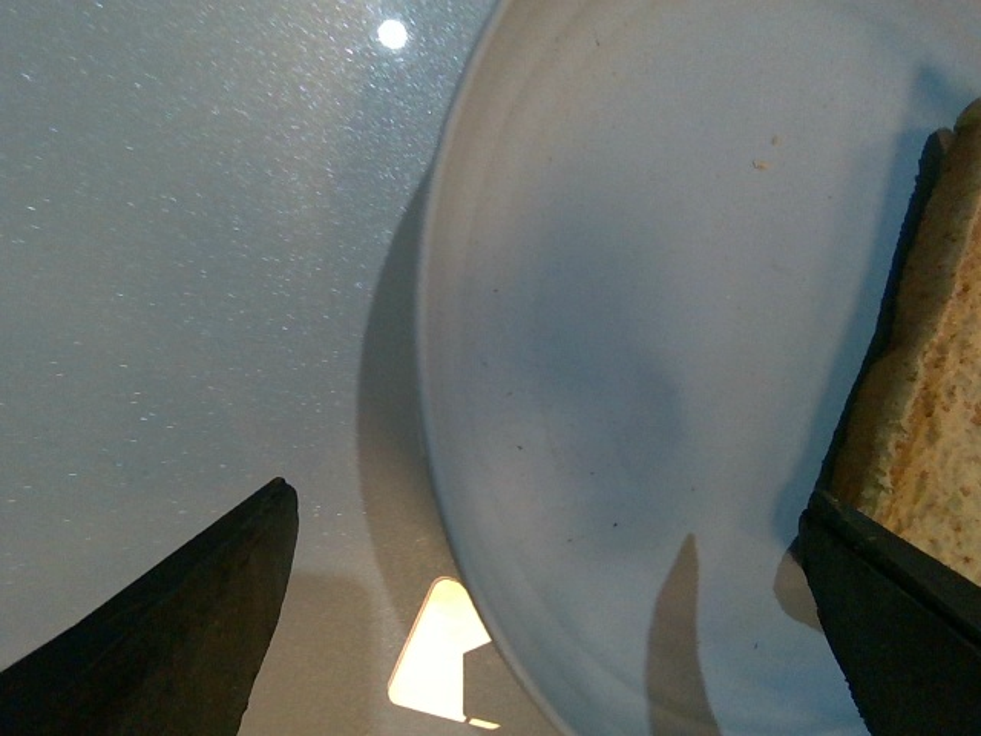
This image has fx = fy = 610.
Question: Follow the gripper's pointing line: does it get within 5 cm of the plate at pixel (615, 307)? (Y/N)
Answer: Y

Question: how far ahead of the gripper tips is the bread at pixel (920, 428) along its axis
No need to be exact.
Answer: 2 cm

Question: how far do the fingers have to go forward to get to the plate at pixel (615, 307)
No need to be exact.
Answer: 3 cm

Question: I'm aiming for the bread at pixel (920, 428): left or right from here?
Answer: right

